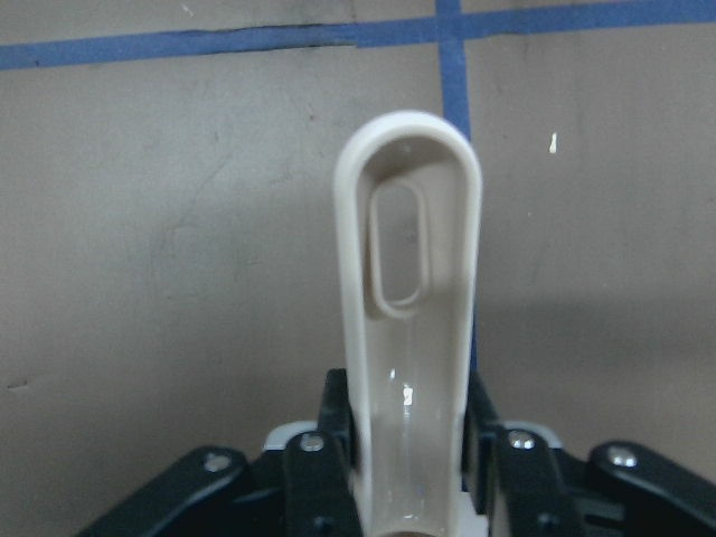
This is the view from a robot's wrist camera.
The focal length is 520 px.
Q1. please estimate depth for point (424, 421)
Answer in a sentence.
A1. Point (424, 421) has a depth from the camera of 6 inches.

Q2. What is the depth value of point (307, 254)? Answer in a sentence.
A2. The camera is separated from point (307, 254) by 8 inches.

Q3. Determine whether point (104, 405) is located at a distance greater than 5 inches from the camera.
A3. yes

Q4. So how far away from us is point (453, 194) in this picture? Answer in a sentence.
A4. The picture puts point (453, 194) at a depth of 6 inches.

